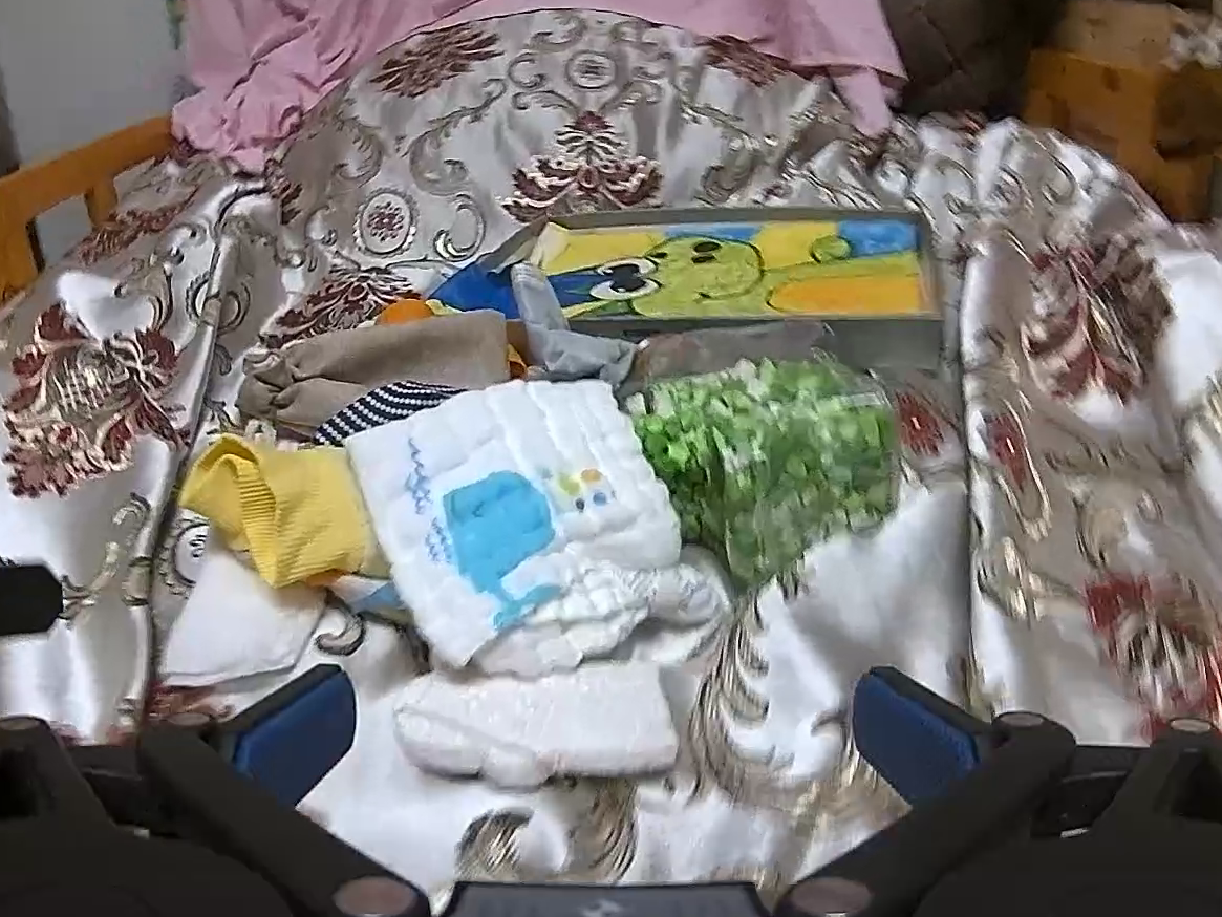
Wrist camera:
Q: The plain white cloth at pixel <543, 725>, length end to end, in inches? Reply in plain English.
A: From one end to the other, the plain white cloth at pixel <543, 725> is roughly 3.7 inches.
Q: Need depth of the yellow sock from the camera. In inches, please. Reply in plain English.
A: In this image, the depth of the yellow sock is roughly 10.7 inches.
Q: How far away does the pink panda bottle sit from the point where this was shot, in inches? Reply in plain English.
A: I can't tell, because I don't see any pink panda bottle.
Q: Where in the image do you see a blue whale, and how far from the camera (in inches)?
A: <518, 521>, 11.3 inches
